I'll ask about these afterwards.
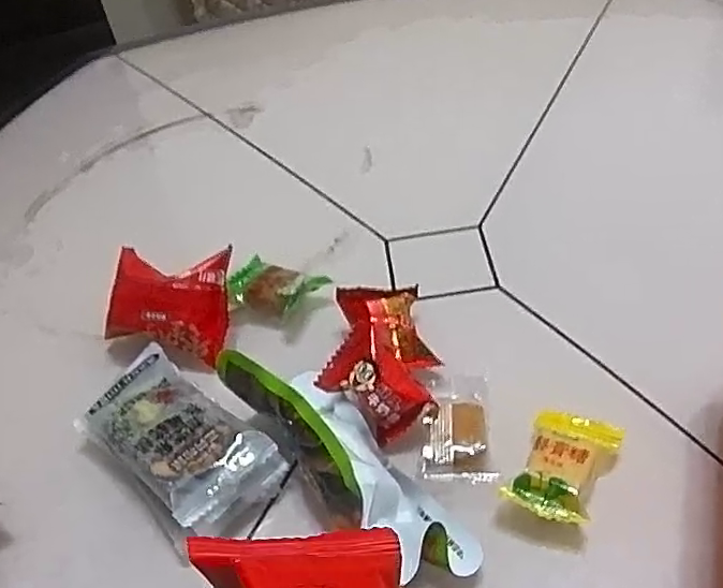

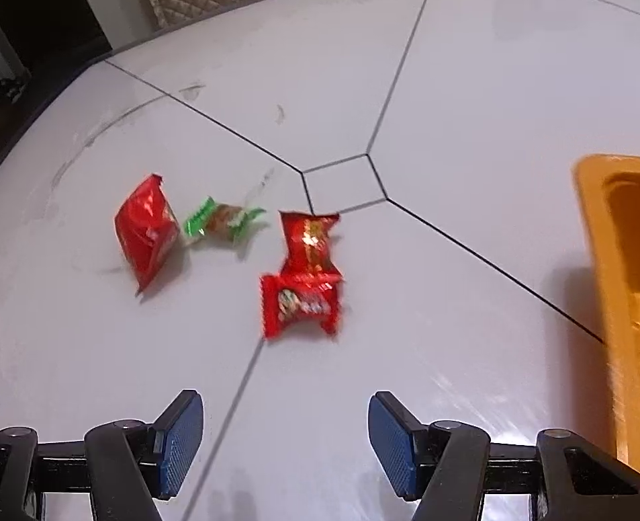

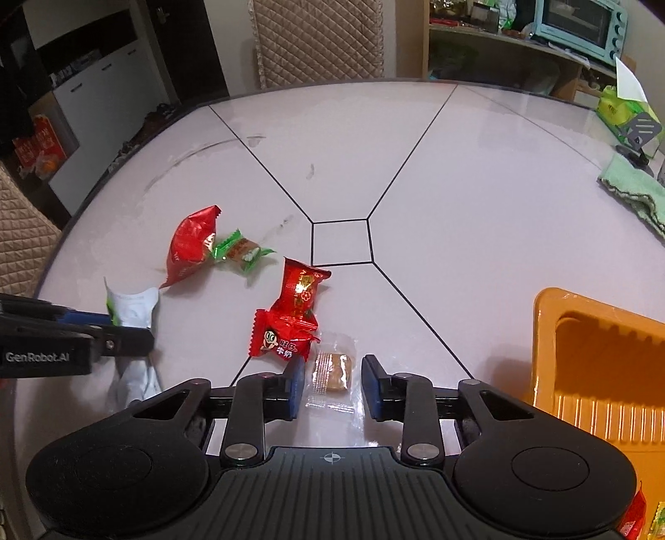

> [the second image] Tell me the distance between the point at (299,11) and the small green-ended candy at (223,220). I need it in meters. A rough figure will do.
0.32
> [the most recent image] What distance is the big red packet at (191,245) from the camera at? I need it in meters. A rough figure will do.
0.20
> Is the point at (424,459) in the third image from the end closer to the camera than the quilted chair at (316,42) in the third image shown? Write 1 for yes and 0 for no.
1
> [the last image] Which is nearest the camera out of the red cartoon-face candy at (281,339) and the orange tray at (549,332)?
orange tray
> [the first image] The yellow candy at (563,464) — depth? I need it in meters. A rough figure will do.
0.25
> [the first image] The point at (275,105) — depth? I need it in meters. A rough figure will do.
0.51
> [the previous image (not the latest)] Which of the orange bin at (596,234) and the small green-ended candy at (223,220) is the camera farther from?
small green-ended candy
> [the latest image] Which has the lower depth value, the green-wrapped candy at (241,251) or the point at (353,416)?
point at (353,416)
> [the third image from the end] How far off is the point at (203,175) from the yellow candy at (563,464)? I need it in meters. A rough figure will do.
0.29
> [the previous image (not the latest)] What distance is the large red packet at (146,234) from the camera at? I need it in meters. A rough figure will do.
0.27
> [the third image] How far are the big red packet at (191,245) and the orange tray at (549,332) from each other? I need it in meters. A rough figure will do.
0.22
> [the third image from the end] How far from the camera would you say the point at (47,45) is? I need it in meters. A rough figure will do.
2.82
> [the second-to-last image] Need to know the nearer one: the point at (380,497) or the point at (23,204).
point at (380,497)
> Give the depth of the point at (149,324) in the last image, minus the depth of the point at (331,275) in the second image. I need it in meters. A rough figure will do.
-0.06
